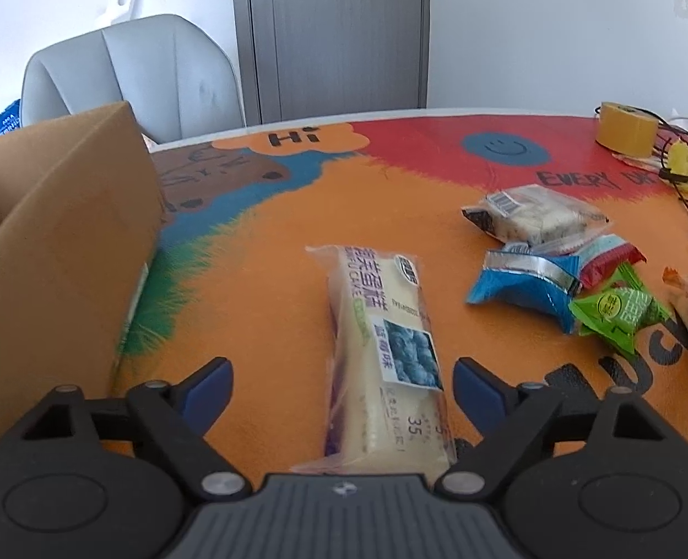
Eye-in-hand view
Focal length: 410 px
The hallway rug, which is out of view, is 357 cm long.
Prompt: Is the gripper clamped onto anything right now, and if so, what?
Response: No, its jaws are open

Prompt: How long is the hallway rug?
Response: 357 cm

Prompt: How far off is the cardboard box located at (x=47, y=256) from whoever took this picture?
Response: Roughly 0.12 m.

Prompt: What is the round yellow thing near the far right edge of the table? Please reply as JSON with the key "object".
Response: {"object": "roll of tape"}

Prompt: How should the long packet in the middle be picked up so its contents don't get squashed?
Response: Gently, by its sides

